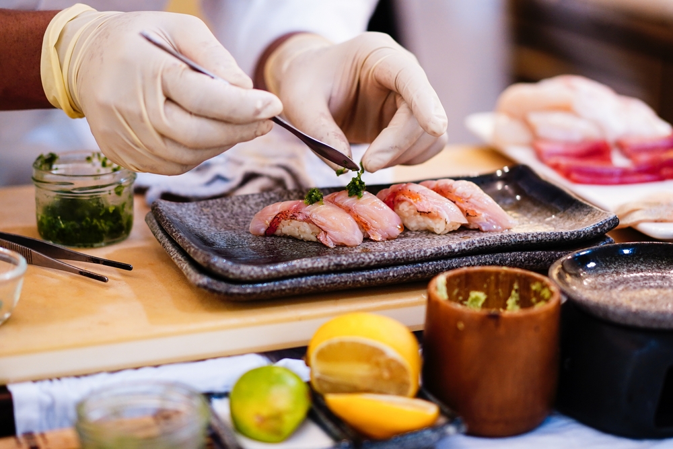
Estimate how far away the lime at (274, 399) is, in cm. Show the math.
Endpoints: (229, 403), (310, 403)
True span ≈ 4.4 cm
Apparent span = 310 - 229 = 81 px
Focal length ≈ 1740 px
Depth = focal length * true span / apparent span = 1740 * 4.4 / 81 = 94.5 cm
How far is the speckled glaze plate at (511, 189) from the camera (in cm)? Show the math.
Endpoints: (183, 245), (597, 207)
True span ≈ 28.8 cm
Apparent span = sqrt((597 - 183)^2 + (245 - 207)^2) = 416 px
Depth = focal length * true span / apparent span = 1740 * 28.8 / 416 = 120.5 cm
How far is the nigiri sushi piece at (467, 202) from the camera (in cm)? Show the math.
Endpoints: (420, 183), (514, 223)
True span ≈ 7.4 cm
Apparent span = sqrt((514 - 420)^2 + (223 - 183)^2) = 102 px
Depth = focal length * true span / apparent span = 1740 * 7.4 / 102 = 126.2 cm
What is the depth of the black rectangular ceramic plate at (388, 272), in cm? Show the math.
Endpoints: (144, 220), (609, 243)
True span ≈ 30.2 cm
Apparent span = sqrt((609 - 144)^2 + (243 - 220)^2) = 466 px
Depth = focal length * true span / apparent span = 1740 * 30.2 / 466 = 112.8 cm
